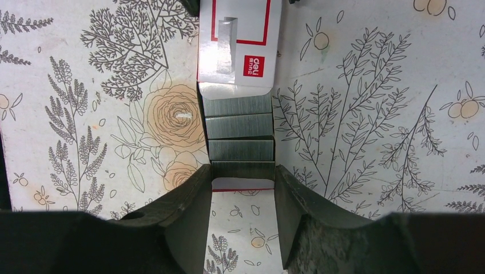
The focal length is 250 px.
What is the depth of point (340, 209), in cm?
8.1
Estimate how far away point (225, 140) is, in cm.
13.4
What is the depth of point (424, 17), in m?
0.12
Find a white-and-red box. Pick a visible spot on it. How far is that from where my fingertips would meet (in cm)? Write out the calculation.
Where the fingertips would meet: pixel (243, 170), depth ≈ 14.9 cm
White-and-red box: pixel (239, 22), depth ≈ 11.5 cm
Ahead = object depth − fingertip depth = 11.5 − 14.9 = -3.4 cm
Right of the fingertips ≈ -0.1 cm
Down from the fingertips ≈ -7.3 cm
Total distance = √(ahead² + right² + down²) = √((-3.4)² + (-0.1)² + (-7.3)²) = 8.1 cm
